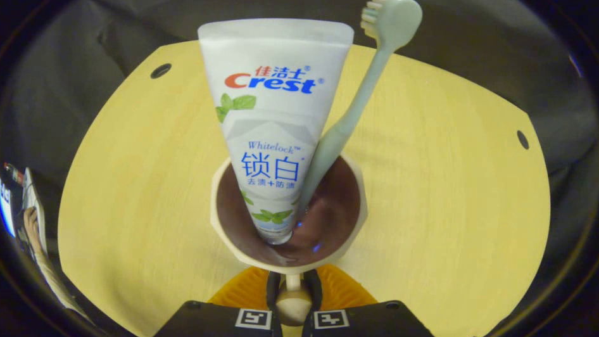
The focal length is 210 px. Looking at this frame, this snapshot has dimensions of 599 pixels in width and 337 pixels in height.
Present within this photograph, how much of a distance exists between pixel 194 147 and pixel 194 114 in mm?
64

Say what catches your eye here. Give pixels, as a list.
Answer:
- pale green toothbrush [370,87]
- cream cup [244,253]
- white toothpaste tube [275,117]

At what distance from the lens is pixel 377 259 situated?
0.578 feet

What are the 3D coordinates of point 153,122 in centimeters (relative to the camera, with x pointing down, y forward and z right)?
(-8.3, 25.0, -21.6)

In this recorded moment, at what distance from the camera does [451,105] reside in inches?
10.73

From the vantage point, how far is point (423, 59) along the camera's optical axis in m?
0.328

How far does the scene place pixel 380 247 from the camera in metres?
0.182

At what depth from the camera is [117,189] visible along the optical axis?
20.4cm

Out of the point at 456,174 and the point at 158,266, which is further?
the point at 456,174

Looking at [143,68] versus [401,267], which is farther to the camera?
[143,68]

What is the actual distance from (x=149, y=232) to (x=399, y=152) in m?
0.313

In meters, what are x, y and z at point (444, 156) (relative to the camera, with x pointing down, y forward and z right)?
(-0.021, 0.228, 0.192)

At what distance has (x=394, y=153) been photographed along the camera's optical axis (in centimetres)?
23.0

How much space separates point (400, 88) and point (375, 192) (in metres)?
0.205

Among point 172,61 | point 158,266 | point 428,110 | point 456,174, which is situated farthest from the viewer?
point 172,61

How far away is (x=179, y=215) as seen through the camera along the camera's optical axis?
192 millimetres

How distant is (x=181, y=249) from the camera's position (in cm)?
17.6

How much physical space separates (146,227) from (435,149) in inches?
14.75
